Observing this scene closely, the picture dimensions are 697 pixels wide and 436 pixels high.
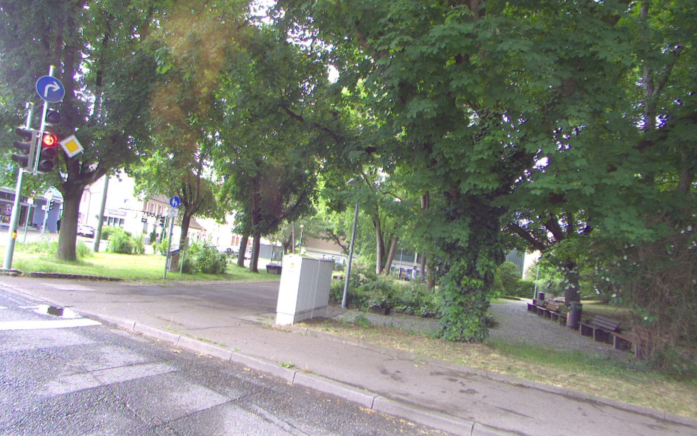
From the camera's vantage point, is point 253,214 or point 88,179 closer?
point 88,179

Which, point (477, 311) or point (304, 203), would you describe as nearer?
point (477, 311)

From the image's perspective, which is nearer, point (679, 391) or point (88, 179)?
point (679, 391)

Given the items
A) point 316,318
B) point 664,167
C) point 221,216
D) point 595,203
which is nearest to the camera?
point 595,203

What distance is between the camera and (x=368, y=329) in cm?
888

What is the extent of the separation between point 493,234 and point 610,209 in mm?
2373

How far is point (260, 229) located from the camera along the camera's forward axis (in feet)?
87.9

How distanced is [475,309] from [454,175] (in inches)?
109

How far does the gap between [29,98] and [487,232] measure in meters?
13.0

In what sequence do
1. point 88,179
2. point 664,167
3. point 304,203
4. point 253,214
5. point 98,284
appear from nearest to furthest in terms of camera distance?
point 664,167
point 98,284
point 88,179
point 253,214
point 304,203

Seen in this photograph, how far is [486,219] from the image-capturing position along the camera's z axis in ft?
28.5

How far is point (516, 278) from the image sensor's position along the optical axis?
43559 millimetres

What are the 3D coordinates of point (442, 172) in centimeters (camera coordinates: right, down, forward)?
(150, -68, 715)

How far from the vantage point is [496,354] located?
7.77 metres

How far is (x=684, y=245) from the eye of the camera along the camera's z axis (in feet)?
24.8

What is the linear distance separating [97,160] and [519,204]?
527 inches

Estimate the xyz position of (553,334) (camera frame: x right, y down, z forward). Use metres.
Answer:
(6.95, 3.83, 15.02)

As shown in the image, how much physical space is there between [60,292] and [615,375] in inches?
432

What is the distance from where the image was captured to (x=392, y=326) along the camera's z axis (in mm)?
11293

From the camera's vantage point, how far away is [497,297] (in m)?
8.27

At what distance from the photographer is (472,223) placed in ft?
27.9

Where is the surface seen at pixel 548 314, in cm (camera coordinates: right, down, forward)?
(1023, 481, 2268)

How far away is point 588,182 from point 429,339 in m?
4.22
